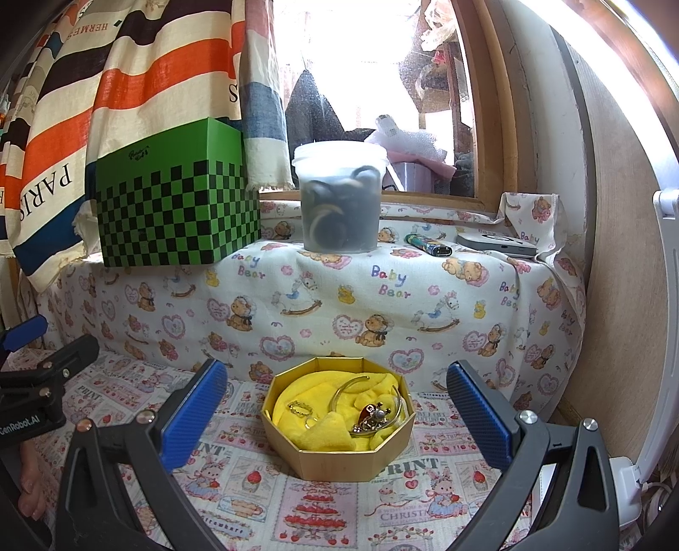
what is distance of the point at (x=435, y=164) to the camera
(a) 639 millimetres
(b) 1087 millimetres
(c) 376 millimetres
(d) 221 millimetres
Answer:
c
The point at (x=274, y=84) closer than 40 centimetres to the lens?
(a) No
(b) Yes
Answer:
b
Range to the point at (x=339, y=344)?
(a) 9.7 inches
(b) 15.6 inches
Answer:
a
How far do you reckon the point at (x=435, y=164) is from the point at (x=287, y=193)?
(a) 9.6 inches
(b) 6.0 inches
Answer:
a
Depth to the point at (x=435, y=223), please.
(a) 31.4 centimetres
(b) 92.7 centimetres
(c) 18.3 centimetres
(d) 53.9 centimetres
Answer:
a
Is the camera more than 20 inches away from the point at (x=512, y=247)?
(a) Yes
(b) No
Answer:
b
